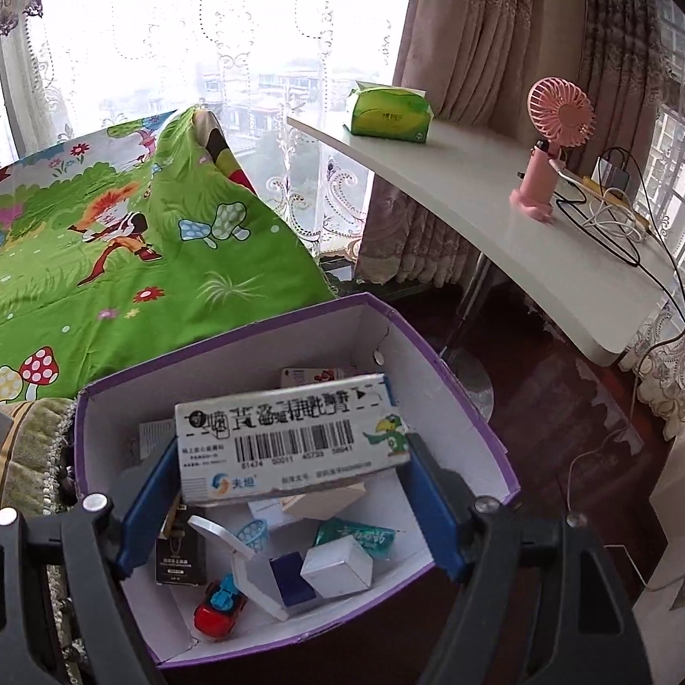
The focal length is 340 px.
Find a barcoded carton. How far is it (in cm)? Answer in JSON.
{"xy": [288, 437], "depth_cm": 10.2}
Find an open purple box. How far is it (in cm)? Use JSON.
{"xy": [454, 387], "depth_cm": 26.7}
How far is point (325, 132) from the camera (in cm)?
48.0
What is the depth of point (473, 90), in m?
0.619
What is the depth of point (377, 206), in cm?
92.2
